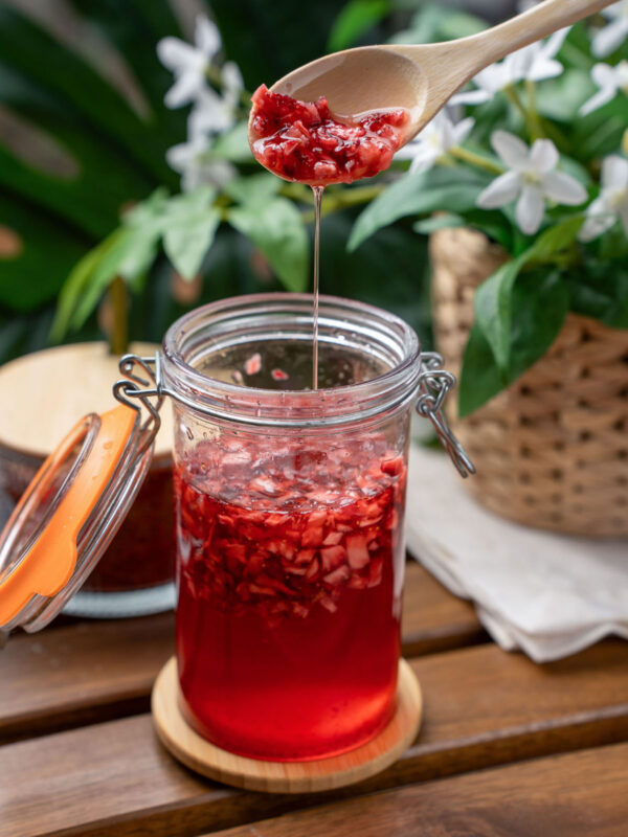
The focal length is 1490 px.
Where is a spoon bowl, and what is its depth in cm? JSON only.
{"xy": [353, 86], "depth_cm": 54.2}
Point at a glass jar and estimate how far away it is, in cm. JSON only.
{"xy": [290, 520], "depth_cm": 50.9}
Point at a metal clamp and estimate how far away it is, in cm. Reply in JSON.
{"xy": [434, 405], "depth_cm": 54.5}
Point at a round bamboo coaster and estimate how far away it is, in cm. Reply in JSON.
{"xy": [286, 770], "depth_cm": 53.8}
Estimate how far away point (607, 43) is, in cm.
64.0
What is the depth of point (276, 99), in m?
0.53
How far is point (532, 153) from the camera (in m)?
0.57
